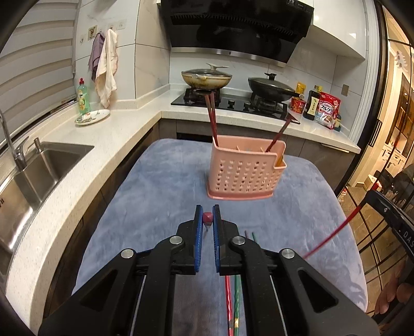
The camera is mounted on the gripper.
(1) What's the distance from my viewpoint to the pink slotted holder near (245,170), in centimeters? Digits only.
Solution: 34.4
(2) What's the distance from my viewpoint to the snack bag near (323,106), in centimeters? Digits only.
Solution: 88.8
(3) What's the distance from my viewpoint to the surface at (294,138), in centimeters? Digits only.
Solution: 77.7
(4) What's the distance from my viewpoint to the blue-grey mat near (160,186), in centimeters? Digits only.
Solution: 41.0
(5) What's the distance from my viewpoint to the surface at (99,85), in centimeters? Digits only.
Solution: 61.0
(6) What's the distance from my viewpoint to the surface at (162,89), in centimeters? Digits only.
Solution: 102.3
